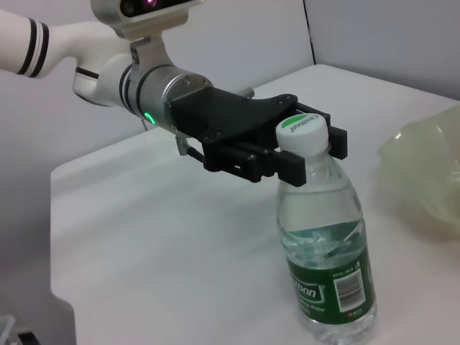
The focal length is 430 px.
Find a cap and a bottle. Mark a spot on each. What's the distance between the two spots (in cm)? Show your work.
Cap: at (302, 136), depth ≈ 27.1 cm
Bottle: at (321, 226), depth ≈ 28.9 cm
Difference across the image ≈ 6.1 cm
Depth difference = 28.9 - 27.1 = 1.8 cm
Distance = √(difference across the image² + depth difference²) = √(6.1² + 1.8²) = 6.4 cm
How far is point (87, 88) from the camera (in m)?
0.467
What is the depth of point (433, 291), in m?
0.359
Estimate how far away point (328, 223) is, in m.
0.288
